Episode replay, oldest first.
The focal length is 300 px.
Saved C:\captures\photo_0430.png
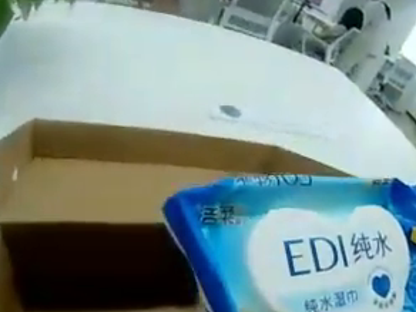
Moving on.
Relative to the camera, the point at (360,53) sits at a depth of 125.2 inches.
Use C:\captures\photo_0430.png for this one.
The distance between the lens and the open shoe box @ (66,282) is 7.6 inches.
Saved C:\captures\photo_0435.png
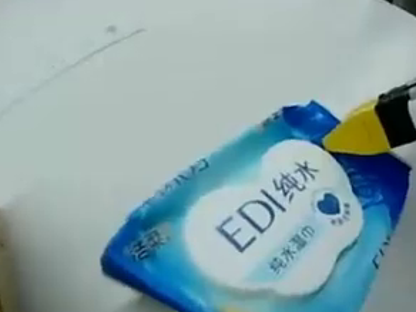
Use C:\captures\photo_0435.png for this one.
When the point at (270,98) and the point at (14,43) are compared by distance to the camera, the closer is the point at (270,98).
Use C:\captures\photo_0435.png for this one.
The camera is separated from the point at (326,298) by 4.9 inches.
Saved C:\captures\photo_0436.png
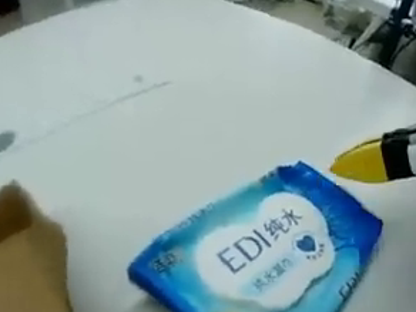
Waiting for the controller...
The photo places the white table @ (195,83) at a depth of 16.9 inches.
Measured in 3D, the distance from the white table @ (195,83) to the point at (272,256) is 11.9 inches.
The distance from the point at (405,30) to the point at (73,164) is 29.4 inches.
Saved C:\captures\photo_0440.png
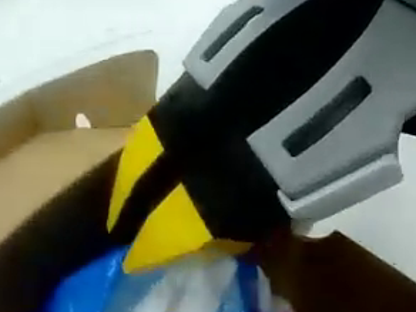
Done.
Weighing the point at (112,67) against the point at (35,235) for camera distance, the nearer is the point at (35,235).
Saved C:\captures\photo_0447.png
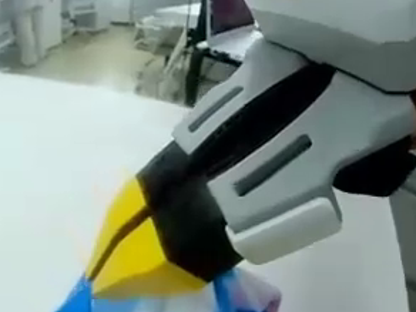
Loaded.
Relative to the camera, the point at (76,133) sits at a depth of 19.3 inches.
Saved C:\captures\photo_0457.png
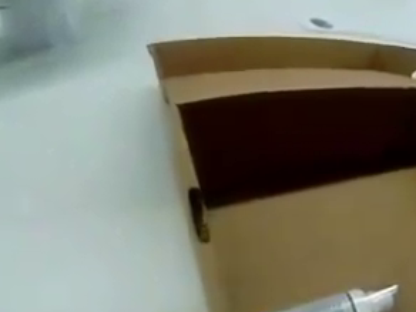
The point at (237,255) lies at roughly 8.1 inches from the camera.
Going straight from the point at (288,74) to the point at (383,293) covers 9.7 inches.
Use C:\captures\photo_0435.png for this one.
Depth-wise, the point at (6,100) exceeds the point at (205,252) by 5.8 inches.
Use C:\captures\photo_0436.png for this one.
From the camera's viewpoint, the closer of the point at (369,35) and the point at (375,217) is the point at (375,217).
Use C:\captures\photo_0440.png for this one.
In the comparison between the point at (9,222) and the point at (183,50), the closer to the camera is the point at (9,222).
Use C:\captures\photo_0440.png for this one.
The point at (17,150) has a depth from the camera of 8.2 inches.
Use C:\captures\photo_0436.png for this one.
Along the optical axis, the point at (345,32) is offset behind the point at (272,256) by 75.6 inches.
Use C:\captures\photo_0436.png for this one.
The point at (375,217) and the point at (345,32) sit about 93.3 inches from each other.
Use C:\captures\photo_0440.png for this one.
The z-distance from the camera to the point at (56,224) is 4.1 inches.
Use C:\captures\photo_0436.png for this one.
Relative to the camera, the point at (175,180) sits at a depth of 11.3 inches.
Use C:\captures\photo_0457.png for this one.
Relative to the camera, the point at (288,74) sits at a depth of 12.7 inches.
